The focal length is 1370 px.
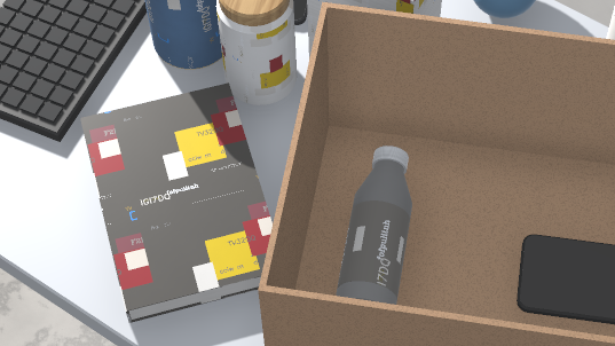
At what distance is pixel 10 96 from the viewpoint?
4.037ft

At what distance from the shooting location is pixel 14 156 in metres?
1.217

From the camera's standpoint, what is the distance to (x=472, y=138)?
3.935 feet

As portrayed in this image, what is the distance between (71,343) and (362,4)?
1.155m

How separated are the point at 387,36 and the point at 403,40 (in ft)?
0.044

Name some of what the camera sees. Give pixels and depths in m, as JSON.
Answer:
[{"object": "book", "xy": [179, 201], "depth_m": 1.162}]

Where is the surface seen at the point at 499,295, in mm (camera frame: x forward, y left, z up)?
(1129, -160, -101)

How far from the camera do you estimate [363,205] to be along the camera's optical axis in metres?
1.126

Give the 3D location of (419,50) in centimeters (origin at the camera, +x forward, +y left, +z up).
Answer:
(110.8, -9.1, 9.9)

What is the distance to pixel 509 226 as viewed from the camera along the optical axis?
45.83 inches

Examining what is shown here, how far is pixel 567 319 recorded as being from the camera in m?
1.116

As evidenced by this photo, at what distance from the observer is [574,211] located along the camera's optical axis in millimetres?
1170

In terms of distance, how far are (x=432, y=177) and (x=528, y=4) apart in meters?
0.194

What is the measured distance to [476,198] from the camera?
1179 millimetres
